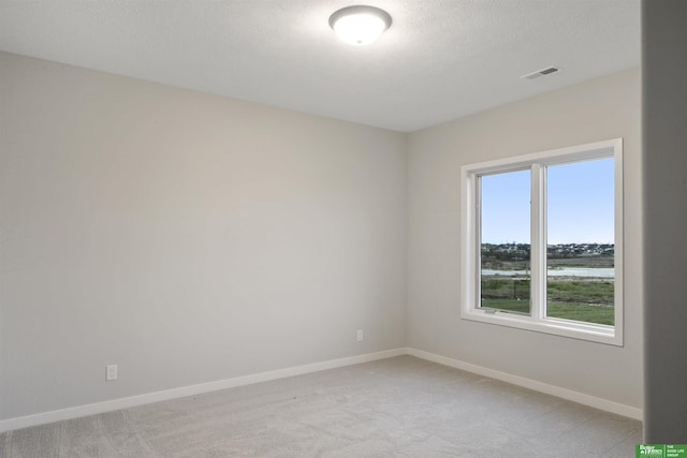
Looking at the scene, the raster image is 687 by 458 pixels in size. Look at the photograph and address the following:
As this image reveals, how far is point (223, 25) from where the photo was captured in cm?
275

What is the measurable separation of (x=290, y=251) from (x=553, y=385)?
2.72 meters

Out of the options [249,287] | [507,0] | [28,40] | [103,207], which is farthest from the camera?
[249,287]

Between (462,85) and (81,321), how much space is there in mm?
3610

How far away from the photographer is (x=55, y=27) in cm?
278

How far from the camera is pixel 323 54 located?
3174mm

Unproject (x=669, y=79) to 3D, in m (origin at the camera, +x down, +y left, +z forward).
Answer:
(-0.20, -0.44, 0.59)

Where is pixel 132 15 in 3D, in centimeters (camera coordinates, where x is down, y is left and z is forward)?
(-128, 126, 263)

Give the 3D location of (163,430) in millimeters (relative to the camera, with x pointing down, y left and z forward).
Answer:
(1411, 1257, 3078)

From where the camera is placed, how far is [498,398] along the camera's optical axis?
3.76 meters

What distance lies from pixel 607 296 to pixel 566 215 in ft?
2.59

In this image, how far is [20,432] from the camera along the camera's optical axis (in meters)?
3.01

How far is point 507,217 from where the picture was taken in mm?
4539

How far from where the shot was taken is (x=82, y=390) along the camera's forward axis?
11.0ft

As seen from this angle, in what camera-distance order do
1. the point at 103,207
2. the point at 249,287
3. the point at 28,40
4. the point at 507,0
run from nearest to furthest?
the point at 507,0
the point at 28,40
the point at 103,207
the point at 249,287

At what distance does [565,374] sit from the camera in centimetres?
378

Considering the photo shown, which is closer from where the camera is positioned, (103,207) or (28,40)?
(28,40)

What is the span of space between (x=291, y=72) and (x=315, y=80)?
0.26 meters

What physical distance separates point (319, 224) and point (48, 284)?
8.08 ft

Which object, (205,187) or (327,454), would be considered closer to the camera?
(327,454)

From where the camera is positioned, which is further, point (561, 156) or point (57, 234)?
point (561, 156)

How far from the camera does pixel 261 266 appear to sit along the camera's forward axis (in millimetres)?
4293

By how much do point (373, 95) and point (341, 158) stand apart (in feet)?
3.25
